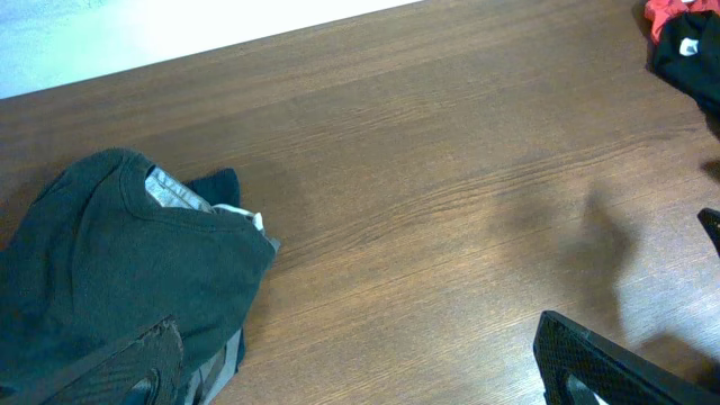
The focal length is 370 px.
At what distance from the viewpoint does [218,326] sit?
35.3cm

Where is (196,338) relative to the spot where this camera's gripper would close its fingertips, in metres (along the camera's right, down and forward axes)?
(-0.155, 0.094, 0.249)

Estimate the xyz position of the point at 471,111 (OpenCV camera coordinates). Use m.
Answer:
(0.183, -0.151, 0.603)

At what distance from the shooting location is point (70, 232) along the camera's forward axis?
0.364 m

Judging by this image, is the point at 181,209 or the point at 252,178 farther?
the point at 252,178

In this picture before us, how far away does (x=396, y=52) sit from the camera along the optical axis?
0.647 meters

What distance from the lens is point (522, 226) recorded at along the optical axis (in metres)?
0.527

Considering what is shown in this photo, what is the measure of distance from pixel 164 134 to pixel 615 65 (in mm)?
785

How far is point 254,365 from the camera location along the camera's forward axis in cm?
44.7

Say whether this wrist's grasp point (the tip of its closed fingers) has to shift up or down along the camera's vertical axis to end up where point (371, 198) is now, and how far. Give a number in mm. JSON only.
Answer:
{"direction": "up", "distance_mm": 41}

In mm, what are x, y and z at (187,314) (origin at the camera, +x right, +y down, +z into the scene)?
(-167, 107, 349)

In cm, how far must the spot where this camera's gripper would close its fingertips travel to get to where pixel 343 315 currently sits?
39.4

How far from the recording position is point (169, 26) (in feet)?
1.905

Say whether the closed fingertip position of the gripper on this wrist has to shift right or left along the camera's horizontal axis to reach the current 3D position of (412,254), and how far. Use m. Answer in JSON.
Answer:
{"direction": "right", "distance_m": 0.072}

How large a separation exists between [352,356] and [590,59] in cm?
65.3

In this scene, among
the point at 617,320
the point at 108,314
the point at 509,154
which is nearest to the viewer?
the point at 108,314

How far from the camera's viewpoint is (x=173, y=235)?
36.8cm

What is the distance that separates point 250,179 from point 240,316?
23.5 cm

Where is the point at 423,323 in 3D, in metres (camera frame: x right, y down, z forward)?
(0.080, 0.155, 0.472)

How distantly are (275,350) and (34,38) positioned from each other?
56.7 centimetres

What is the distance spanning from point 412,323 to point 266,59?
49.3cm

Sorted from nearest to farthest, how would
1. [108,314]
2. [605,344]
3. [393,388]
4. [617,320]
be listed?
[605,344], [108,314], [393,388], [617,320]

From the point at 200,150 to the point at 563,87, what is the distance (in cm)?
61.2

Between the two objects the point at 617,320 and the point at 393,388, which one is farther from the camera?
the point at 617,320

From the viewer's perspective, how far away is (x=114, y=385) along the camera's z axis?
70 mm

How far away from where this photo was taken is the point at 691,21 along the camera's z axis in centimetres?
66.6

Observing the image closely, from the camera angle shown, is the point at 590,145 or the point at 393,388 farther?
the point at 590,145
